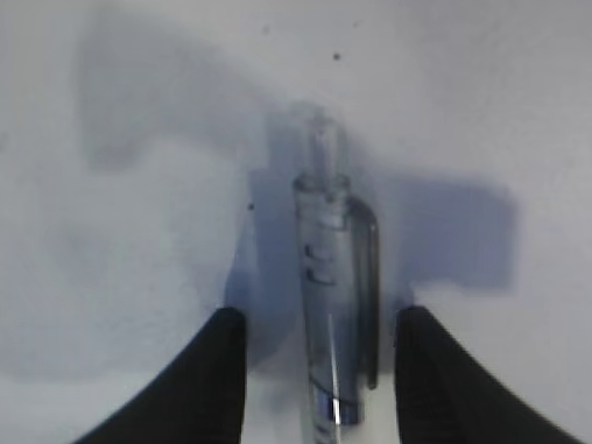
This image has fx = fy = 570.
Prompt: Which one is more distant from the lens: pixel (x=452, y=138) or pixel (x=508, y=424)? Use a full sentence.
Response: In terms of distance to the camera, between pixel (x=452, y=138) and pixel (x=508, y=424) the larger belongs to pixel (x=452, y=138).

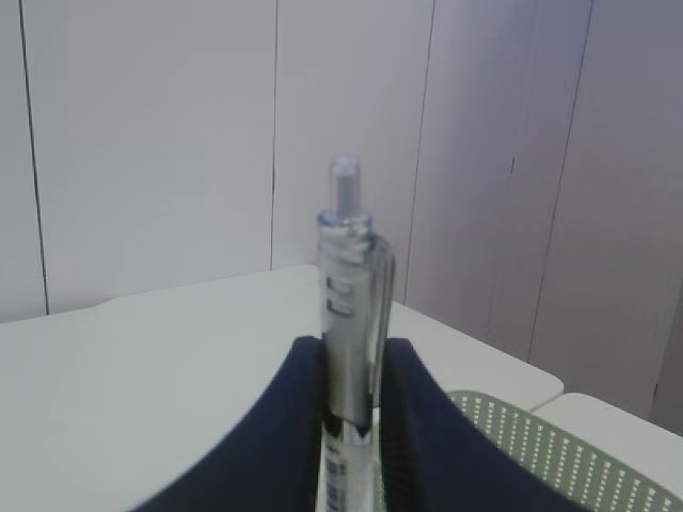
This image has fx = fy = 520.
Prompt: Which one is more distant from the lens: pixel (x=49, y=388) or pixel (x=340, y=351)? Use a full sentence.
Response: In terms of distance to the camera, between pixel (x=49, y=388) and pixel (x=340, y=351) the larger belongs to pixel (x=49, y=388).

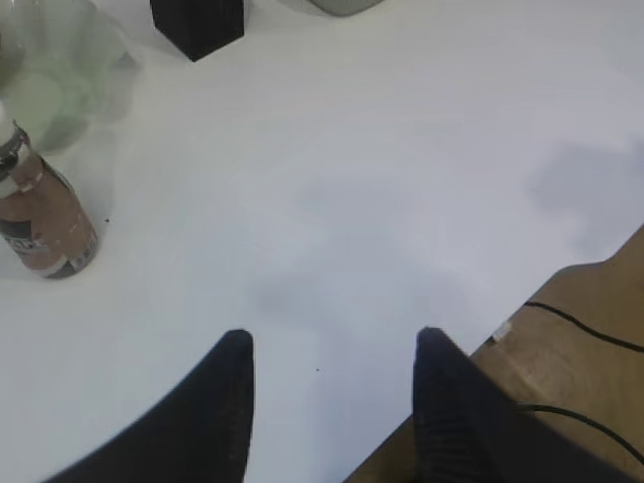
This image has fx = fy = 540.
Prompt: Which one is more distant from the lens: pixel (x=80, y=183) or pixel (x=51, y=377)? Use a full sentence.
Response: In terms of distance to the camera, between pixel (x=80, y=183) and pixel (x=51, y=377) the larger belongs to pixel (x=80, y=183).

